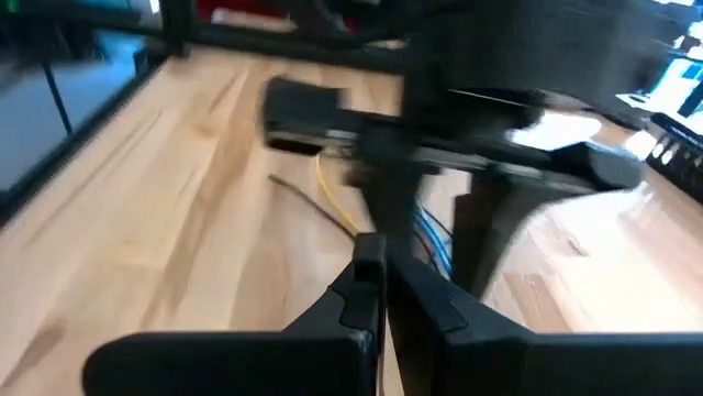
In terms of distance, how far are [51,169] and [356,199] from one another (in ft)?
0.716

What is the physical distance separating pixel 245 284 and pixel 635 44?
0.652 ft

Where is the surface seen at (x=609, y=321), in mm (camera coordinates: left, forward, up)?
(-166, 229, -79)

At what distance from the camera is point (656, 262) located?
0.286 metres

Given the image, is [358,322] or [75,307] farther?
[75,307]

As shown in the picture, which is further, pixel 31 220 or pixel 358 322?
pixel 31 220

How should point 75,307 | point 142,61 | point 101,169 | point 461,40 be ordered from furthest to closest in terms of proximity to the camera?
point 142,61, point 101,169, point 75,307, point 461,40

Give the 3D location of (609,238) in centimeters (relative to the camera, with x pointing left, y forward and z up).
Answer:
(-21.7, 30.0, -3.2)

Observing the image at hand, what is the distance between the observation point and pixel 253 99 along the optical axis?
0.383m

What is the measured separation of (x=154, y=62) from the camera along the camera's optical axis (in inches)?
16.21

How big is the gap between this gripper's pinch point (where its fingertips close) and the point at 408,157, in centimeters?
4.7

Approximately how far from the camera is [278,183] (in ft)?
0.923

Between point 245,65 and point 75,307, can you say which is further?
point 245,65

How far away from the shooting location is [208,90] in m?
0.382

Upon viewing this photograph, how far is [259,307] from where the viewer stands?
0.640ft

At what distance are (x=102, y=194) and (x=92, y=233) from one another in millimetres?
38

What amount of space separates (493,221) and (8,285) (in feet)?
0.786

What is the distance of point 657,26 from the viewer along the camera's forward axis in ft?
0.320

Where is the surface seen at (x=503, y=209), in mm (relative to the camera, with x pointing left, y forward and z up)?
(-64, 150, -4)

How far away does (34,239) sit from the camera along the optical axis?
0.666 ft

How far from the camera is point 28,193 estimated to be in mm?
229

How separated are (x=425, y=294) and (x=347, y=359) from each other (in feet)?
0.132

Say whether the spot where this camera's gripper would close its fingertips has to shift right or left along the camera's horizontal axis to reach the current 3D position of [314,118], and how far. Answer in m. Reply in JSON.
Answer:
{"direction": "left", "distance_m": 0.024}

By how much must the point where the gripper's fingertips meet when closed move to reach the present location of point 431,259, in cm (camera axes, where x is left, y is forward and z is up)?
(-4.3, 13.5, -2.2)

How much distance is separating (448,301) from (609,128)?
569 millimetres

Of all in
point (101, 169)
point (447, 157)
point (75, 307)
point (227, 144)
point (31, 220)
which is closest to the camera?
point (447, 157)

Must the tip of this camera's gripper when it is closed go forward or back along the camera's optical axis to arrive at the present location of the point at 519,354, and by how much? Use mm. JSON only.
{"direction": "back", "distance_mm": 71}
